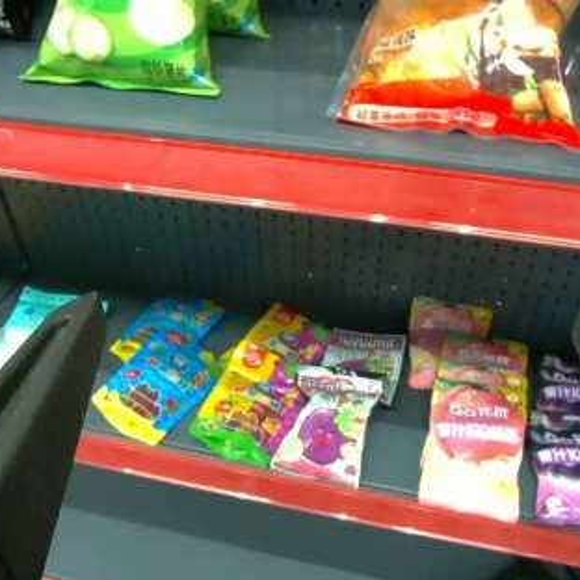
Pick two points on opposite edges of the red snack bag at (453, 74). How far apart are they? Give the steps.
Actual size ≈ 15.4 cm
Endpoints: (346, 74), (562, 74)
Size in pixels = 562 - 346 = 216 px
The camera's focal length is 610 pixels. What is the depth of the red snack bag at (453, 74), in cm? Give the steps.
Depth = focal length × actual size / size in pixels = 610 × 15.4 / 216 = 43.5 cm
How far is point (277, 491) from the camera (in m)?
0.722
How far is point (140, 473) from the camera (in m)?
0.746
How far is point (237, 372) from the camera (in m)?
0.801
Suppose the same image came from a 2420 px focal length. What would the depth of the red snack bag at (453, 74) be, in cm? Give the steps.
Depth = focal length × actual size / size in pixels = 2420 × 15.4 / 216 = 172.5 cm
